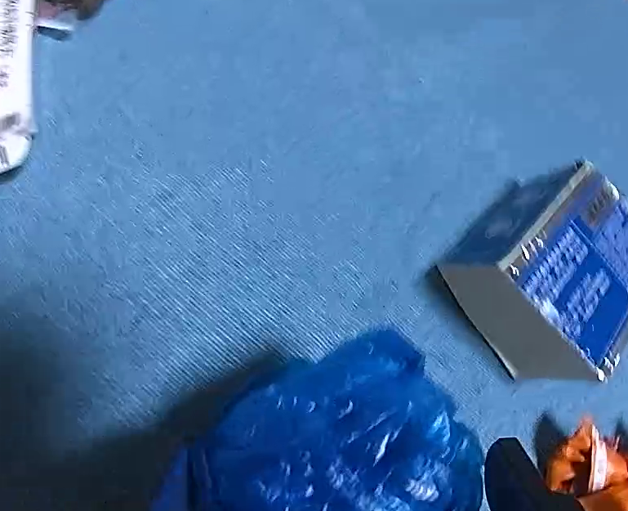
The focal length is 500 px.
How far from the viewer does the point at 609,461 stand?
15.0cm

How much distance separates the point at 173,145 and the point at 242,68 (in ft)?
0.165

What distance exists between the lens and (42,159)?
156 millimetres

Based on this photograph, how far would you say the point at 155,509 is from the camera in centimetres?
8.1

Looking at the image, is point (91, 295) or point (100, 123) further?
point (100, 123)

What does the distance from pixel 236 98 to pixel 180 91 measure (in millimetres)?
22

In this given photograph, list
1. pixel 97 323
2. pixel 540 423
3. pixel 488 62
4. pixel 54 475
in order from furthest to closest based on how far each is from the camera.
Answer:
pixel 488 62 → pixel 540 423 → pixel 97 323 → pixel 54 475

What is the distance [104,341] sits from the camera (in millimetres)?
137

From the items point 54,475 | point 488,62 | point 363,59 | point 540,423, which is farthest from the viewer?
point 488,62

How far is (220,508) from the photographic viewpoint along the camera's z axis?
0.311 ft

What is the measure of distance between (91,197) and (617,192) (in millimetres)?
203

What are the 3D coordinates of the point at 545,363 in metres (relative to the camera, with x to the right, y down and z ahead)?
(0.081, 0.036, 0.159)

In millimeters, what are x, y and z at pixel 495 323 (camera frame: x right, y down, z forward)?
(64, 23, 167)

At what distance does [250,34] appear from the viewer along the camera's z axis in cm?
20.9

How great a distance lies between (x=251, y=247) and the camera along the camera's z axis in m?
0.164

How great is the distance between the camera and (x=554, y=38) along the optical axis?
298 millimetres

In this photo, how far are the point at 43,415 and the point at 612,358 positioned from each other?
0.182 m

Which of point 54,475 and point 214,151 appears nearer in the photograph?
point 54,475

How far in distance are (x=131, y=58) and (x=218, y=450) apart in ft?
0.524

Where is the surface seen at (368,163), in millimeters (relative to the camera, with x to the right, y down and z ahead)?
(21, -36, 194)

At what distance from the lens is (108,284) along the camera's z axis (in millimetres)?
145
